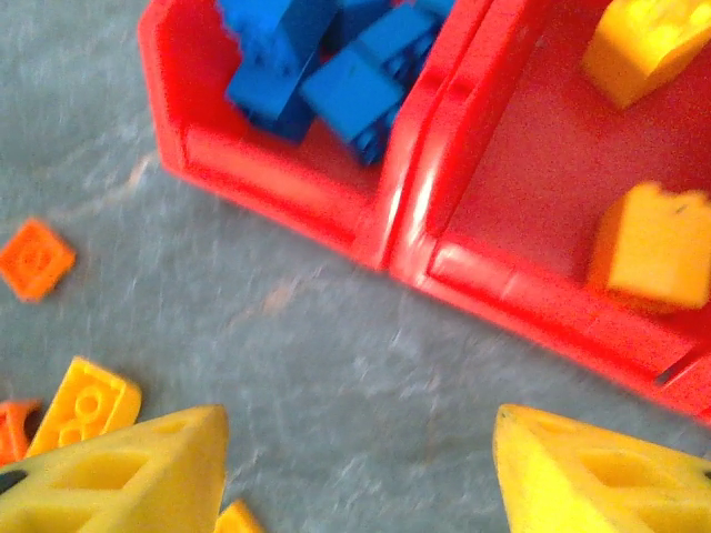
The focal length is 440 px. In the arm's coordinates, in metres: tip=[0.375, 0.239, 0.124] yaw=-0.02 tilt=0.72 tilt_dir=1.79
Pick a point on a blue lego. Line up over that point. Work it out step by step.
Blue lego: at (357, 99)
Where the gripper would land: (409, 396)
Error right in the picture ~ -0.016 m
Error up in the picture ~ 0.128 m
Picture right, in the arm's axes = (cos(yaw), sin(yaw)) = (cos(-0.02), sin(-0.02)) = (1.000, -0.020)
Picture up, in the arm's axes = (-sin(yaw), cos(yaw)) = (0.020, 1.000)
Move = error right * picture right + error up * picture up = -0.016 * (1.000, -0.020) + 0.128 * (0.020, 1.000) = (-0.013, 0.128) m
Target = tip + move = (0.375, 0.239) + (-0.013, 0.128) = (0.362, 0.367) m
Length of the move = sqrt((-0.013)**2 + 0.128**2) = 0.129 m
Lined up already (within 0.02 m)? 0.129 >= 0.02, so no
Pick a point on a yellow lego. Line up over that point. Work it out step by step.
Yellow lego: at (646, 41)
Where the gripper would land: (409, 396)
Error right in the picture ~ 0.102 m
Error up in the picture ~ 0.138 m
Picture right, in the arm's axes = (cos(yaw), sin(yaw)) = (cos(-0.02), sin(-0.02)) = (1.000, -0.020)
Picture up, in the arm's axes = (-sin(yaw), cos(yaw)) = (0.020, 1.000)
Move = error right * picture right + error up * picture up = 0.102 * (1.000, -0.020) + 0.138 * (0.020, 1.000) = (0.105, 0.136) m
Target = tip + move = (0.375, 0.239) + (0.105, 0.136) = (0.480, 0.375) m
Length of the move = sqrt(0.105**2 + 0.136**2) = 0.172 m
Lined up already (within 0.02 m)? 0.172 >= 0.02, so no
